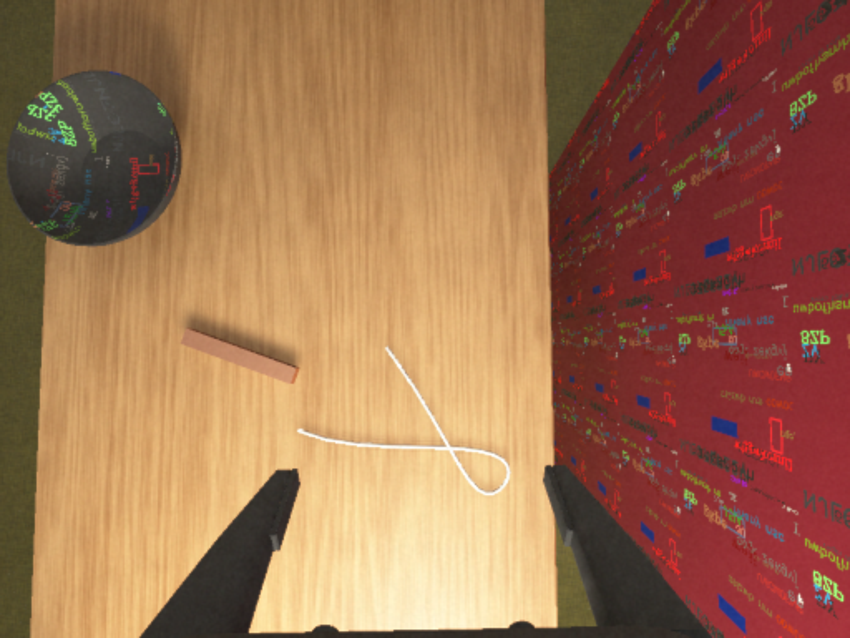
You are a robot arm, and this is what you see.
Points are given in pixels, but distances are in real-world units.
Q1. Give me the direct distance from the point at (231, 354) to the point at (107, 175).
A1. 23 cm.

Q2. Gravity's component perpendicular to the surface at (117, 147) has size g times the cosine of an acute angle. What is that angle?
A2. 0°.

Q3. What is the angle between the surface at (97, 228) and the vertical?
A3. 50°.

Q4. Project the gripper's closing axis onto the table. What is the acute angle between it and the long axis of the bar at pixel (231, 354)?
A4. 20°.

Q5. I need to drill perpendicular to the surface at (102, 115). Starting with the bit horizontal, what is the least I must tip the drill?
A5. 51°.

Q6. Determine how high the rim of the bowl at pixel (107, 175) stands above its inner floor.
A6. 4 cm.

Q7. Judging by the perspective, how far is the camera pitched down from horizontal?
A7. 86°.

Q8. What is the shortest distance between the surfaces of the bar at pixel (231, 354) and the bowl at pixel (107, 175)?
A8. 10 cm.

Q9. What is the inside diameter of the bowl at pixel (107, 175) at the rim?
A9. 17 cm.

